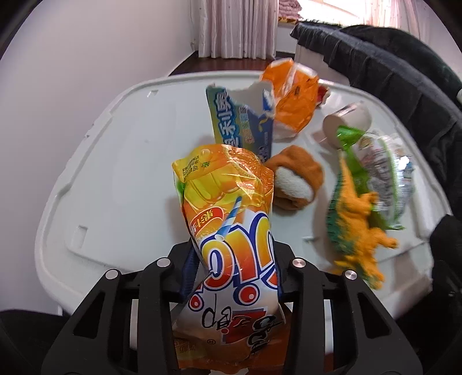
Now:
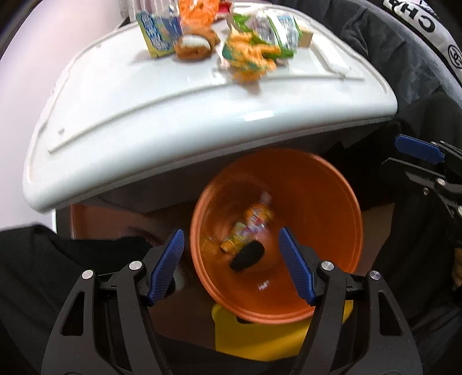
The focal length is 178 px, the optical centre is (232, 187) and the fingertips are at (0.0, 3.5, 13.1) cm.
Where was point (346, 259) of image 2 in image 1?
out of view
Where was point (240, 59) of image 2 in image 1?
[351, 259]
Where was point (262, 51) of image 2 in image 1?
[377, 241]
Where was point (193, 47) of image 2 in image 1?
[290, 196]
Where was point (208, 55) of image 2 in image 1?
[303, 206]
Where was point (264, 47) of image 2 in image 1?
[382, 237]
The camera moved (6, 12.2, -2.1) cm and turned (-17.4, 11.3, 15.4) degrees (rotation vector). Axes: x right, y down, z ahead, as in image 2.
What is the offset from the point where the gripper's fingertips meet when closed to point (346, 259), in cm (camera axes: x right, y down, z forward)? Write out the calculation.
Same point in image 1: out of view, so can't triangulate
Estimated depth ≈ 20.9 cm
Right of the camera ≈ 17.1 cm
Down from the camera ≈ 10.8 cm
Offset = (right, down, depth) - fingertips = (17.1, 10.8, 20.9) - (0.0, 3.5, 13.1) = (17.1, 7.3, 7.8) cm
Would the fingertips close on that exact spot? no
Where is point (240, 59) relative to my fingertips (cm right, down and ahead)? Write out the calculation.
Same point in image 1: (351, 259)
Lens distortion: too large to triangulate
Estimated depth ≈ 14.3 cm
Right of the camera ≈ 0.9 cm
Down from the camera ≈ -12.7 cm
Offset = (right, down, depth) - fingertips = (0.9, -12.7, 14.3) - (0.0, 3.5, 13.1) = (0.9, -16.2, 1.2) cm
Would the fingertips close on that exact spot? no
